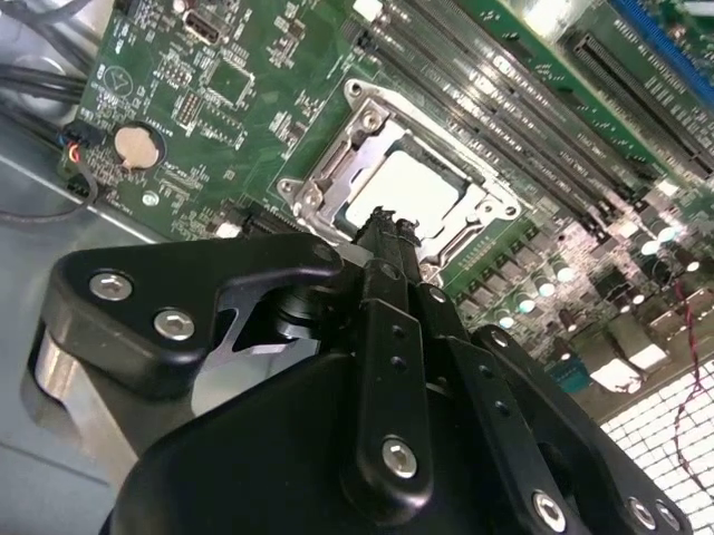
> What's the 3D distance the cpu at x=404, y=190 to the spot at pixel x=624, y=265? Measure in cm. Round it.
around 13 cm
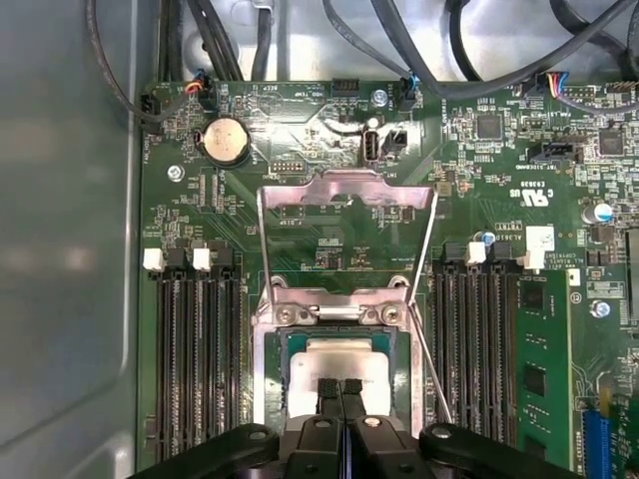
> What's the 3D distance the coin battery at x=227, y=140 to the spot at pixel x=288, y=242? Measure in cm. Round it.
around 5 cm
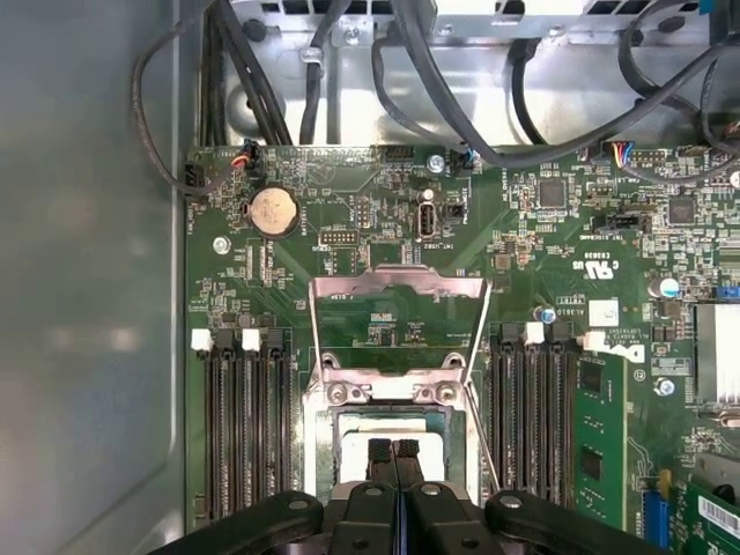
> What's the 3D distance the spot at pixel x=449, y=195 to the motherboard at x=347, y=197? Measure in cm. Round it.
around 4 cm
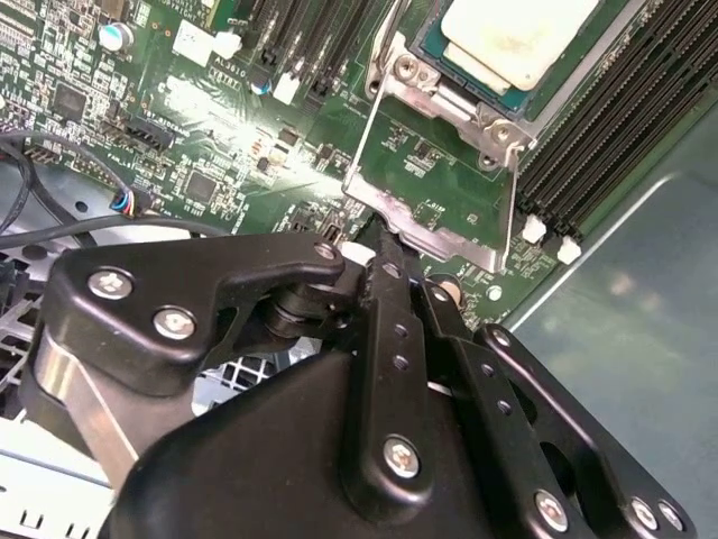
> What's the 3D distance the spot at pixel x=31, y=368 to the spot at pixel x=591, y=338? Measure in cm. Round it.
around 19 cm
